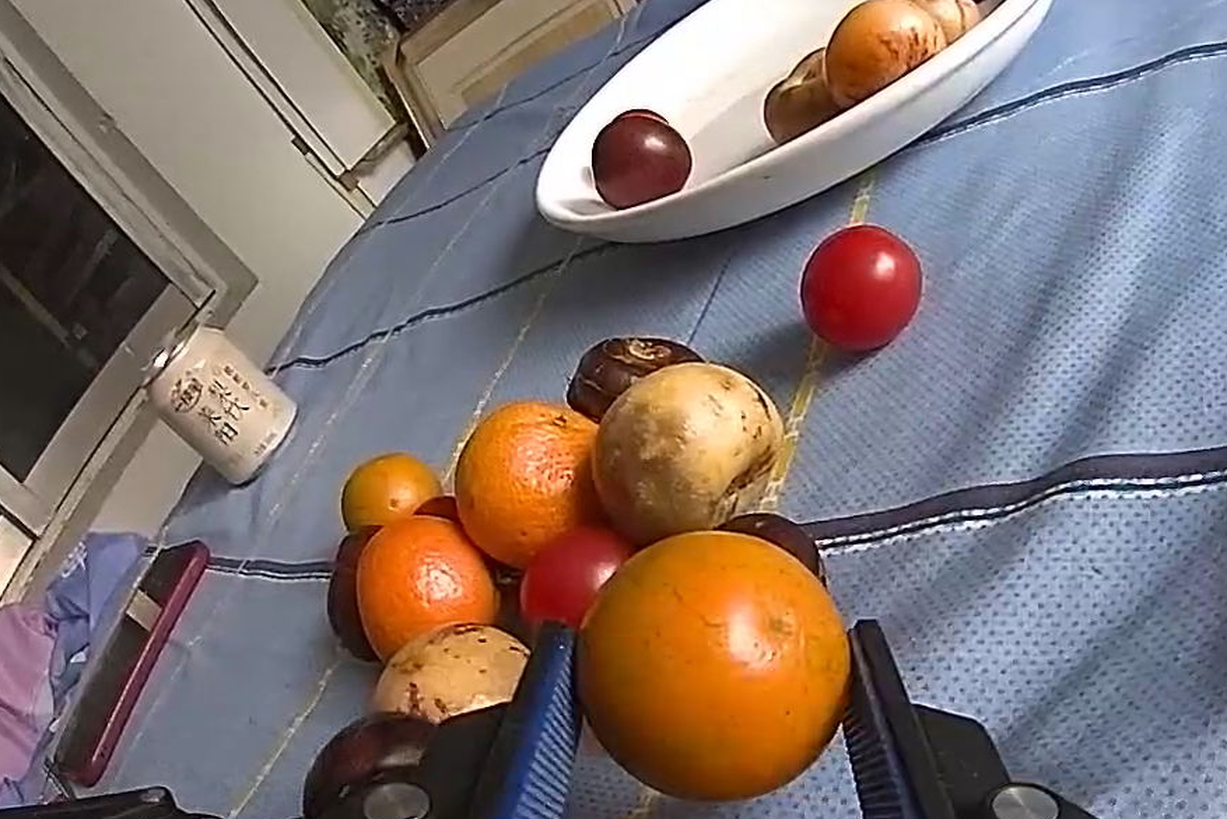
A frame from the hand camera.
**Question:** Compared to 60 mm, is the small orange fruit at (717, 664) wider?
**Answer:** No

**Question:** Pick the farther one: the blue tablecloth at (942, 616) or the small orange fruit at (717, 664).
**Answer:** That's the blue tablecloth.

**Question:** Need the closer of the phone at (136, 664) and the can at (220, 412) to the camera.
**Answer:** The phone, by the look of it.

